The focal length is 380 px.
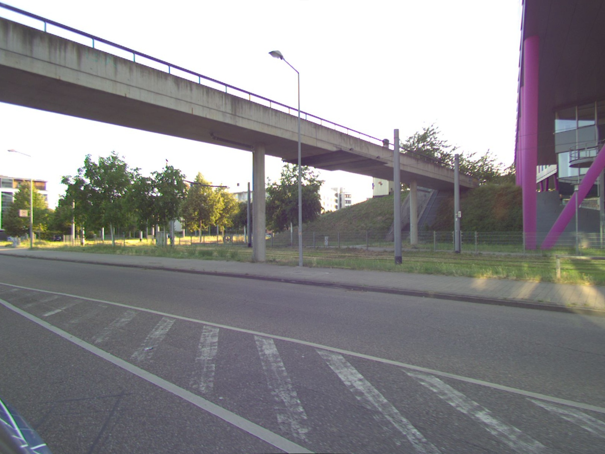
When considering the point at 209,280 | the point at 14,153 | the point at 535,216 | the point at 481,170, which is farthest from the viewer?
the point at 481,170

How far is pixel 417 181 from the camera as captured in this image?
1320 inches

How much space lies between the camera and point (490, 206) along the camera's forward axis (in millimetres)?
35349

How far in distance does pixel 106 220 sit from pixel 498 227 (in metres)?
32.1

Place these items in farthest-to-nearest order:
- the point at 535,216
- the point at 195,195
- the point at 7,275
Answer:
the point at 195,195 > the point at 535,216 > the point at 7,275

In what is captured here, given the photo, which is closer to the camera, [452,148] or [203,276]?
[203,276]

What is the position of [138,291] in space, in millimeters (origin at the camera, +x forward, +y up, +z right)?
(9857, -1636, -4263)

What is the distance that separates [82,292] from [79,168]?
2362cm

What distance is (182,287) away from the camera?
11004mm

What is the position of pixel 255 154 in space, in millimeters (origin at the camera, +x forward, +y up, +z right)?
(19292, 3579, -2382)

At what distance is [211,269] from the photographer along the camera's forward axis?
1597 cm

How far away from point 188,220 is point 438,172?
121 feet

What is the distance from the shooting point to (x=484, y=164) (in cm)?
6354

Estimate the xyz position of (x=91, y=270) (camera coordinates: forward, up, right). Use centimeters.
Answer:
(1650, -184, -915)

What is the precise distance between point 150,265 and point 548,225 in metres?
30.9

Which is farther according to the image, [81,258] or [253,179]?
[81,258]

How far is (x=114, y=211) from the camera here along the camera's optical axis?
28.4m

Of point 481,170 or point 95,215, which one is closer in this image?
point 95,215

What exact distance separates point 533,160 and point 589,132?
1204 cm

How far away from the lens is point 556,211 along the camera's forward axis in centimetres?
3209

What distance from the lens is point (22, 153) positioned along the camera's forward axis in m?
34.2

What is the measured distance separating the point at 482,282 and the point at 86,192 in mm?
28953

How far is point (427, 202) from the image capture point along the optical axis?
4156cm
